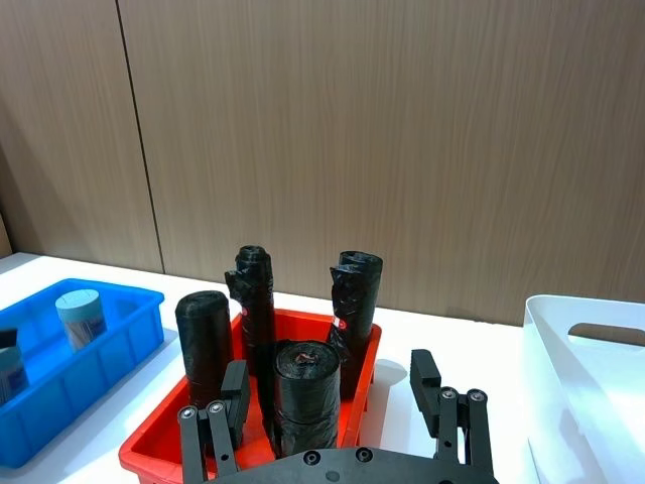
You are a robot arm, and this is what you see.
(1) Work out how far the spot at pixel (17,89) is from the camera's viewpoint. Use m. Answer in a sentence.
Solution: Its depth is about 0.72 m.
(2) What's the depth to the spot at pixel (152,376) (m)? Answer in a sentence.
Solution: It's about 0.49 m away.
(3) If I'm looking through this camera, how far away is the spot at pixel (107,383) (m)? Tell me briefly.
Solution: About 0.47 m.
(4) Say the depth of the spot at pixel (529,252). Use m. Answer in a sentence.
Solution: The depth is 0.56 m.
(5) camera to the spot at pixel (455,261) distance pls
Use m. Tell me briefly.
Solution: About 0.60 m.
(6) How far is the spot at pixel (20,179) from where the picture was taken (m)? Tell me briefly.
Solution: Close to 0.79 m.
